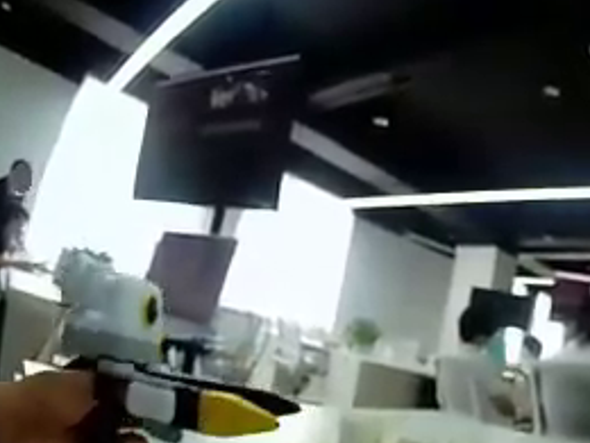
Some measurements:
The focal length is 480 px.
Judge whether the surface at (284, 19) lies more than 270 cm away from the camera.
yes
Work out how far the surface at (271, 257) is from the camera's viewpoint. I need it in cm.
It's roughly 554.4 cm from the lens.
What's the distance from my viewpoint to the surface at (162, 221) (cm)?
Roughly 487.5 cm.
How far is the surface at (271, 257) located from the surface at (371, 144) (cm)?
171.7 cm or so.
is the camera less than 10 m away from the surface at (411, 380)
yes
